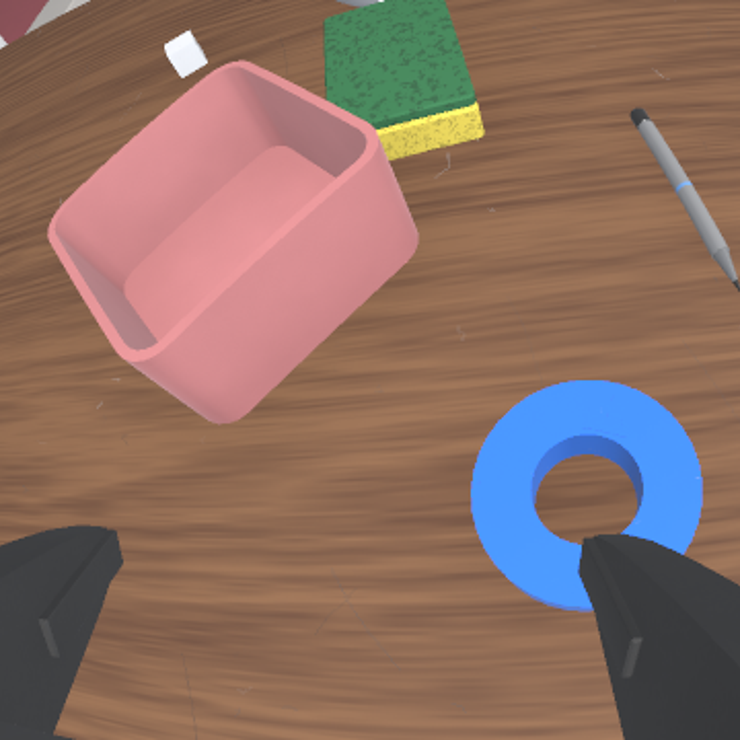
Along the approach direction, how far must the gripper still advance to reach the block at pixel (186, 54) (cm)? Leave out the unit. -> 29.0
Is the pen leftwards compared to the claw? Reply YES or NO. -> NO.
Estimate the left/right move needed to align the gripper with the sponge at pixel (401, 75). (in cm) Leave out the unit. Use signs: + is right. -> 1.0
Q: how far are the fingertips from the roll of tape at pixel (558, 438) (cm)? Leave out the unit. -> 9.2
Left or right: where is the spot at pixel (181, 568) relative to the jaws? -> left
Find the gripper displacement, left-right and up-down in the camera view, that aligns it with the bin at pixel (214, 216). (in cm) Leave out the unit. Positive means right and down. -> [-7.7, -5.1]
